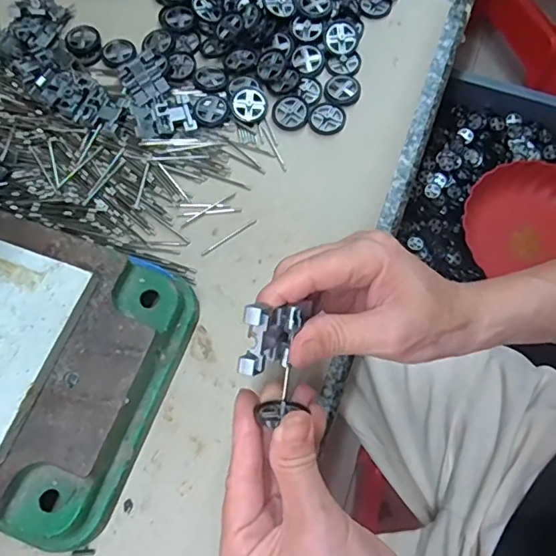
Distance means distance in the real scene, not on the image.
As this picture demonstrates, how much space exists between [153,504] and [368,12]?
399mm

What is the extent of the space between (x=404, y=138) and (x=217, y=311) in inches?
7.46

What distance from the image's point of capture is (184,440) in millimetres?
305

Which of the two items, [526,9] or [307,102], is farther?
[526,9]

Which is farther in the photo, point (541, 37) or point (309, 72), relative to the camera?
point (541, 37)

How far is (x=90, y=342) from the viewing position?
0.29m

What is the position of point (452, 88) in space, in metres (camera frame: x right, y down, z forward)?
(0.297, -0.323, 0.881)

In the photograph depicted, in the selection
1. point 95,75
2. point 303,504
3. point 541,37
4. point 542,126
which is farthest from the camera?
point 541,37

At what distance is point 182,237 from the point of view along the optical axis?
355mm

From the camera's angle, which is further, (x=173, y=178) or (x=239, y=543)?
(x=173, y=178)

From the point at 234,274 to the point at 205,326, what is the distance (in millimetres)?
40

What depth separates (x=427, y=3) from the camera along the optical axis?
0.43 m

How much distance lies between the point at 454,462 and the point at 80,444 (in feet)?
1.09

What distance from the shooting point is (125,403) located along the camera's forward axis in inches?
10.86

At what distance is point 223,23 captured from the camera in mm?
411

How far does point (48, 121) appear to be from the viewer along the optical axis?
1.246 feet

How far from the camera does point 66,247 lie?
308 millimetres

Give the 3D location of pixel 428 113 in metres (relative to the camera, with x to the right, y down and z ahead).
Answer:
(0.114, -0.124, 0.391)

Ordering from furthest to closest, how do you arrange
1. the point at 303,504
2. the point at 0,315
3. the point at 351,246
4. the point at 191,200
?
1. the point at 191,200
2. the point at 0,315
3. the point at 351,246
4. the point at 303,504

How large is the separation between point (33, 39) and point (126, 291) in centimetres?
24.3

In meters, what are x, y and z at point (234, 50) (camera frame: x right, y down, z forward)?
(-0.034, -0.178, 0.405)

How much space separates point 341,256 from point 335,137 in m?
0.16

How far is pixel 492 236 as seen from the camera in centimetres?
81.0
